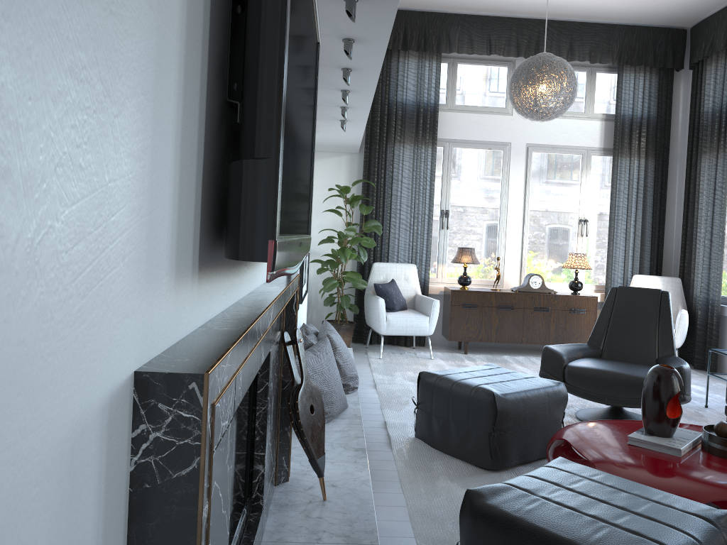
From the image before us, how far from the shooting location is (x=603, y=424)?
2.76 m

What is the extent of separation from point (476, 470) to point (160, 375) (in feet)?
8.39

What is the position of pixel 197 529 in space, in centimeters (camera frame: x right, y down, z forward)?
(-18, 31, 68)

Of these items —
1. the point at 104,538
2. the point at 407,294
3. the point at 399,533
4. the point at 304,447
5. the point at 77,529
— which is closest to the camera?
the point at 77,529

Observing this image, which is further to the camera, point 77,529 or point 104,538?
point 104,538

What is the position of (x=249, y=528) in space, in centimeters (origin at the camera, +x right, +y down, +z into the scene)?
(-32, 78, 174)

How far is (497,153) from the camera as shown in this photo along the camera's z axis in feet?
20.9

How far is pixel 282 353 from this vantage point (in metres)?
2.27

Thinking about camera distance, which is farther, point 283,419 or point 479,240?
point 479,240

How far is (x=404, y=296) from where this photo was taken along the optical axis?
6.05 m

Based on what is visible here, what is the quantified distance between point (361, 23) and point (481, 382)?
179 cm

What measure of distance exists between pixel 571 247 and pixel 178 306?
6060 mm

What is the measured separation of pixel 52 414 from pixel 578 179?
255 inches

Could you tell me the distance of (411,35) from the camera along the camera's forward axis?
20.0 feet

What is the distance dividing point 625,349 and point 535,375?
1135 mm

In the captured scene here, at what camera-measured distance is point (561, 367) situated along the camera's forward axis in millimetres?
3812

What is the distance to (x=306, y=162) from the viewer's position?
1701 millimetres

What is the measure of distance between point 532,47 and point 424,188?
1.74 metres

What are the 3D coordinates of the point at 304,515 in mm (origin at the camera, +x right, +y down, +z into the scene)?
(-193, 876, 2053)

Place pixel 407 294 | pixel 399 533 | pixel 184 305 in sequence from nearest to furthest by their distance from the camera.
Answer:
pixel 184 305
pixel 399 533
pixel 407 294

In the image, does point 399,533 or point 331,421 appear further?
point 331,421

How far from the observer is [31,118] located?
16.8 inches

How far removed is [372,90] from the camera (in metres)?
3.52
